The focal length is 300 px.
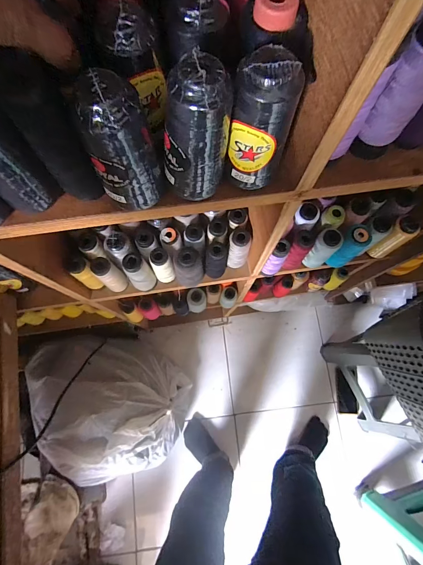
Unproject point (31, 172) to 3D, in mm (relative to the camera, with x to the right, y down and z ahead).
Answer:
(-147, -90, 242)

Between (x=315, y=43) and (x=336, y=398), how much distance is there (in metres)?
1.23

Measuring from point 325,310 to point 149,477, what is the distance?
36.16 inches

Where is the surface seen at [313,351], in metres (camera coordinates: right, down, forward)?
(0.415, 0.278, 1.204)

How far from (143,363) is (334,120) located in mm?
981

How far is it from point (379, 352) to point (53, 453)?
0.97m

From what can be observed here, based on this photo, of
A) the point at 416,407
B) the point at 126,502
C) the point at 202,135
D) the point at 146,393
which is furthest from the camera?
the point at 126,502

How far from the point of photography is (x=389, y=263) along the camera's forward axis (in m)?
0.87

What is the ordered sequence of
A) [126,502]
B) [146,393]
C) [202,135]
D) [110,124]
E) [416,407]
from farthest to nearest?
[126,502] → [146,393] → [416,407] → [202,135] → [110,124]

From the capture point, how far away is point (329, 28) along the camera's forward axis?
0.19 m

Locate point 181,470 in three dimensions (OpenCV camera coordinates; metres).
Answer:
(-0.111, 0.694, 1.096)

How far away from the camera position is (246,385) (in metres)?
1.19

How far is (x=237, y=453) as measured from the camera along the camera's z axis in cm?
112.4

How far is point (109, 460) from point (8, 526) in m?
0.46

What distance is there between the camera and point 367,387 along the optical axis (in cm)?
113.9

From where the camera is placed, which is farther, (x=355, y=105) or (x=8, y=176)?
(x=8, y=176)

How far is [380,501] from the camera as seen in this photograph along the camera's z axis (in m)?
0.99

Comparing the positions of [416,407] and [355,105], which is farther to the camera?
[416,407]

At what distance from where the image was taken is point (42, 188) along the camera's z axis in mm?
260

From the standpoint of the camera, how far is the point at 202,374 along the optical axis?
119.7cm

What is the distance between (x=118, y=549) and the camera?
1018mm

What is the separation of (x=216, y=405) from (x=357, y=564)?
0.74 metres

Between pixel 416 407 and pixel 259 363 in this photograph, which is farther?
pixel 259 363
